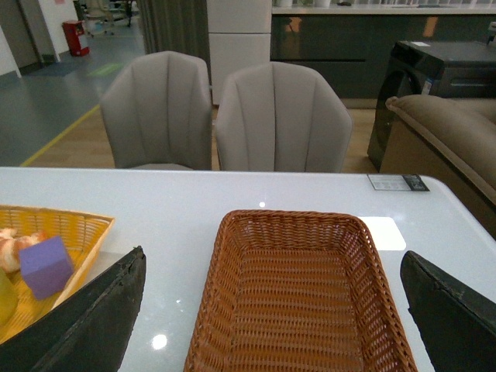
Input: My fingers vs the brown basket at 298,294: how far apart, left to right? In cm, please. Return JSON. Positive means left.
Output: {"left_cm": -7.0}
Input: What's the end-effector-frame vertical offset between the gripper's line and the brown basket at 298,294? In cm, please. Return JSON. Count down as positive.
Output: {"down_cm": 31.0}
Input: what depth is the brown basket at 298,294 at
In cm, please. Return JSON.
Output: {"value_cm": 47.8}
